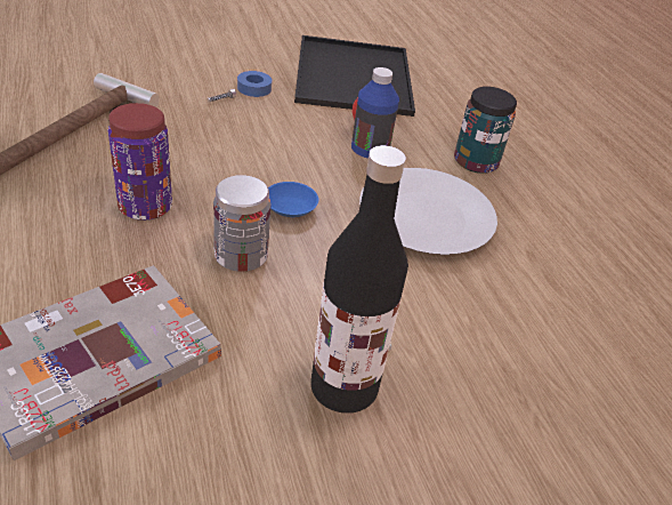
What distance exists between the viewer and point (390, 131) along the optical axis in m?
1.074

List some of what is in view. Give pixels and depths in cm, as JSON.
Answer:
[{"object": "plate", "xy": [442, 213], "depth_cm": 99.8}, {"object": "jar", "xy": [241, 223], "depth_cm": 80.4}, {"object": "bottle", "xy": [375, 113], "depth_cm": 104.0}]

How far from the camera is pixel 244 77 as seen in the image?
121.2 centimetres

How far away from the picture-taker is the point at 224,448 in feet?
2.205

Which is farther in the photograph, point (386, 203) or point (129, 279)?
point (129, 279)

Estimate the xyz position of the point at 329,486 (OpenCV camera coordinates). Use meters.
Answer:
(-0.006, 0.226, 0.652)

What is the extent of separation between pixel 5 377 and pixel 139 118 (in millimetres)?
340

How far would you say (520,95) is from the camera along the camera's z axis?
4.365ft

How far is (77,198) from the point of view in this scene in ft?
3.077

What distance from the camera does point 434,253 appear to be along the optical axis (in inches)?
35.57

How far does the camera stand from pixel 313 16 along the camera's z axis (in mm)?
1500

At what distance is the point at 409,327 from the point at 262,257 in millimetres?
205

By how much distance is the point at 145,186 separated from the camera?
0.877 metres

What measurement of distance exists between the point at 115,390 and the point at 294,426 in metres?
0.183

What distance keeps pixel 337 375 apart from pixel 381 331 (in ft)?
0.245

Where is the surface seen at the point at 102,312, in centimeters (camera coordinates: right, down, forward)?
(-25.8, 6.6, 76.1)
